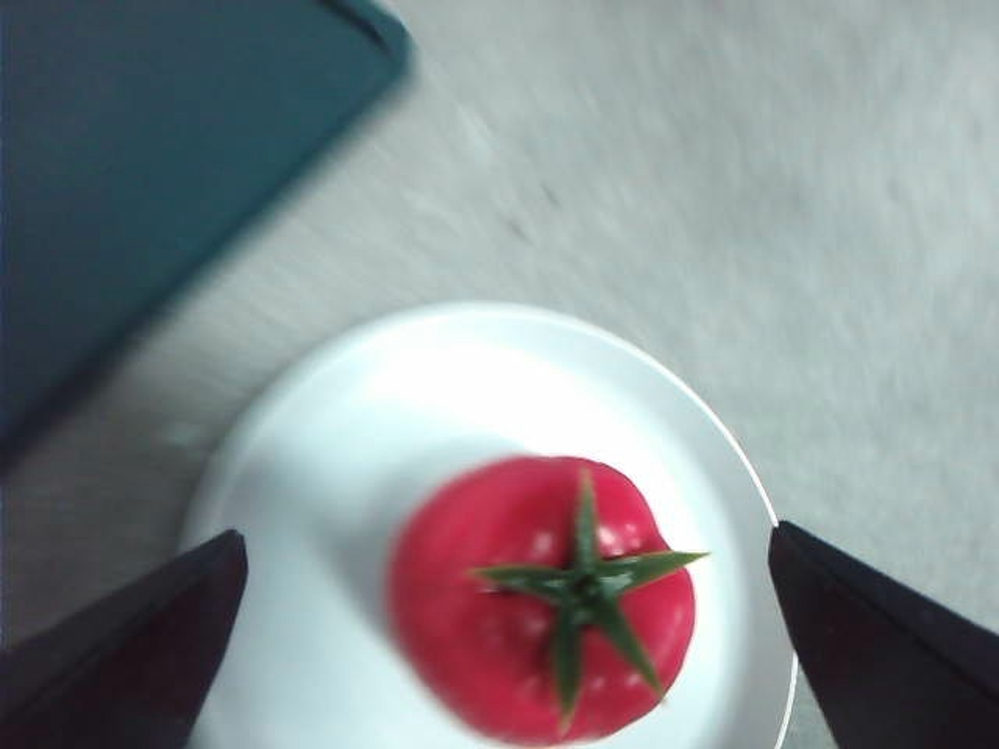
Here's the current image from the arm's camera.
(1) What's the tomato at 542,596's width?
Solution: 7.4 cm.
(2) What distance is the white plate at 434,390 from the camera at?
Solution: 25.4 cm.
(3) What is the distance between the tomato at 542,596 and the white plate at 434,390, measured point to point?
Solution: 10.5 cm.
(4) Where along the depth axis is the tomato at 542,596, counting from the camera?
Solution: 16.7 cm.
